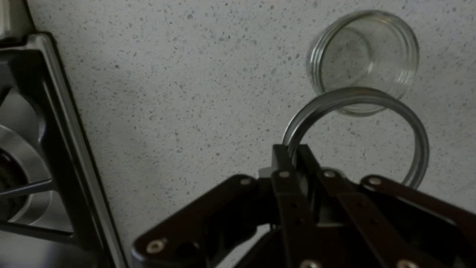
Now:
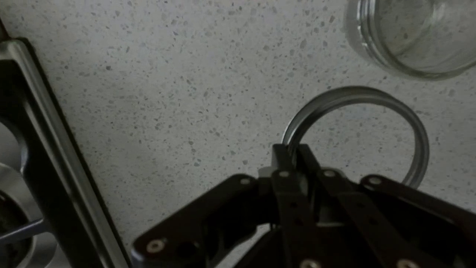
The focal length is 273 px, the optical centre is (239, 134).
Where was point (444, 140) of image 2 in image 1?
[368, 156]
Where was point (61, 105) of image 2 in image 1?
[72, 90]
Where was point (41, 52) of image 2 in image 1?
[62, 45]
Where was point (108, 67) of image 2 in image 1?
[116, 66]
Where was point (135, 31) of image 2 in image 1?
[143, 41]
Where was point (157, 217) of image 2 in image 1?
[141, 189]
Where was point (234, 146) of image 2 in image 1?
[211, 141]
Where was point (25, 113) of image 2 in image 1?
[46, 95]
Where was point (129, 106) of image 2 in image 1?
[130, 98]
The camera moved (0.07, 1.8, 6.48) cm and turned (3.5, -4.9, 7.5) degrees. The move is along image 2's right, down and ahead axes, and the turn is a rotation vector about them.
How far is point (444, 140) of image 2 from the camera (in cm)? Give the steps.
In image 1: (368, 156)
Lens distortion: small
Without the rotation = (368, 156) rotated by (-3.5, 4.9, -7.5) degrees = (402, 155)
Disparity in x = 402 - 444 = -42 px
Pixels from centre = 402 - 239 = 163 px
Depth = (focal length * move right - pixels from centre * move ahead) / disparity = (273 * 0.07 - 163 * 6.48) / (-42) = (19.11 - 1056.24) / (-42) = -1037.13 / (-42) = 24.7 cm
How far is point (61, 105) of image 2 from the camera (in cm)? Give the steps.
In image 1: (72, 90)
Lens distortion: small
Without the rotation = (72, 90) rotated by (-3.5, 4.9, -7.5) degrees = (100, 128)
Disparity in x = 100 - 61 = 39 px
Pixels from centre = 100 - 239 = -139 px
Depth = (focal length * move right - pixels from centre * move ahead) / disparity = (273 * 0.07 - (-139) * 6.48) / 39 = (19.11 - (-900.72)) / 39 = 919.83 / 39 = 23.6 cm
